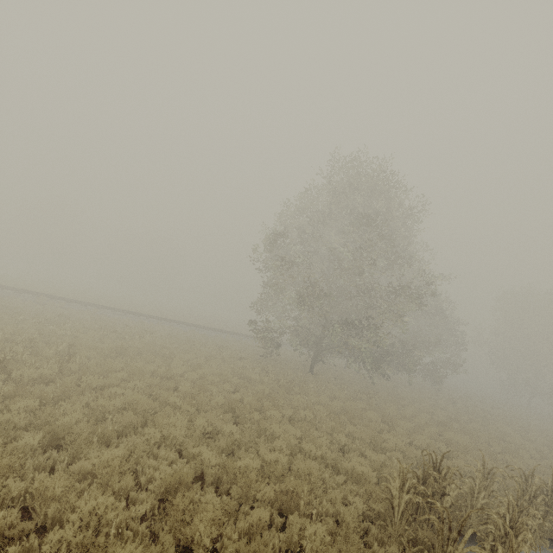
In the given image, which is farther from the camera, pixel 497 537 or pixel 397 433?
pixel 397 433

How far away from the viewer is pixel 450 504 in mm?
6805

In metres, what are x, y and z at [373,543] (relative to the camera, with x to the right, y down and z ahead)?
(2.02, 5.55, 5.73)

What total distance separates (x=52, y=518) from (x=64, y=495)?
1.05 feet

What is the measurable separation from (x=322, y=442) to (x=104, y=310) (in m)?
25.2

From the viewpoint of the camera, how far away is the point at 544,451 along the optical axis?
17.0 meters

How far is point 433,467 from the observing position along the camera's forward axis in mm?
7172

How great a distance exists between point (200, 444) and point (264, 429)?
2.52 m

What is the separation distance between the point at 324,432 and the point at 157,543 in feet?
25.6

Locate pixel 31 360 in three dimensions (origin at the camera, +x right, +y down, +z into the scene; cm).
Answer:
(-876, 301, 989)

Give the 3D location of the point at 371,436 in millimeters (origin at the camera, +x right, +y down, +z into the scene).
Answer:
(3951, 6694, 11547)

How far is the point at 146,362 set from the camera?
1473 cm

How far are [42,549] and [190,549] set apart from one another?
7.38 feet

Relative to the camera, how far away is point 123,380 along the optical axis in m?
11.7

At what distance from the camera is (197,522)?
475cm

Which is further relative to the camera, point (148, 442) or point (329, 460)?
point (329, 460)

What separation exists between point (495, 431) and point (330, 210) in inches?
746

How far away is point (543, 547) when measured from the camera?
7637mm

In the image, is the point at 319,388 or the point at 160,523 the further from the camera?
the point at 319,388

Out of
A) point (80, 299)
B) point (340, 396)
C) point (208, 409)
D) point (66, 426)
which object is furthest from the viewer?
point (80, 299)

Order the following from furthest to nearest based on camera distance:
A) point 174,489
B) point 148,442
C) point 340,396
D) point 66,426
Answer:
point 340,396, point 148,442, point 66,426, point 174,489
